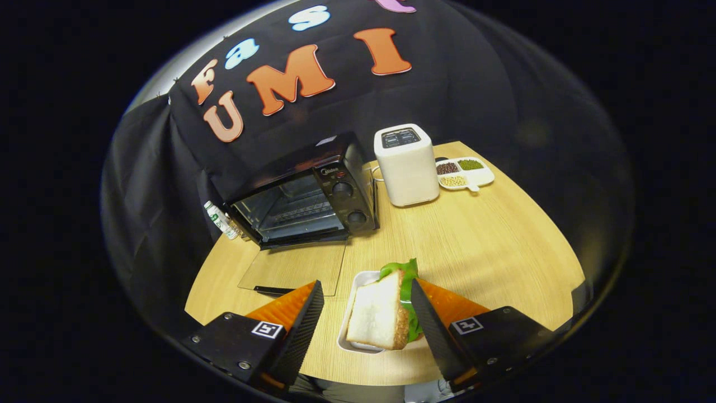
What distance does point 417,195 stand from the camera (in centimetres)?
37.9

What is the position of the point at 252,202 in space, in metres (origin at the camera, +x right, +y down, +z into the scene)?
(-0.285, -0.018, 0.409)

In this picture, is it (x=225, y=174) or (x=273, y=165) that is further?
(x=225, y=174)

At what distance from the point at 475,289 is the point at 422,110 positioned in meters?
0.669

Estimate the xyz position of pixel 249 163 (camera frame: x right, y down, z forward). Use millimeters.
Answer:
(-567, -257, 754)

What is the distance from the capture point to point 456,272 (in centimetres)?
25.3

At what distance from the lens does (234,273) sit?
40.1 cm

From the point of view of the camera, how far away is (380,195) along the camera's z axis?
0.469m

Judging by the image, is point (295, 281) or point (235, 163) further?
point (235, 163)

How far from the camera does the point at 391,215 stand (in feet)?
1.310

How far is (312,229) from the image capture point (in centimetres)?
40.6

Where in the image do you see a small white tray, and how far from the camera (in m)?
(358,282), 0.252 m

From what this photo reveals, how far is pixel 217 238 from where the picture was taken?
0.812m

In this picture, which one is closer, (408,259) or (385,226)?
(408,259)

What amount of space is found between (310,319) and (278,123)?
0.784 meters

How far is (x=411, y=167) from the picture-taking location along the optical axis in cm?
33.6

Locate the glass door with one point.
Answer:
(293,268)

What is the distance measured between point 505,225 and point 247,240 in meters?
0.696

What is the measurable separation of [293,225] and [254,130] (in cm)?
57.6
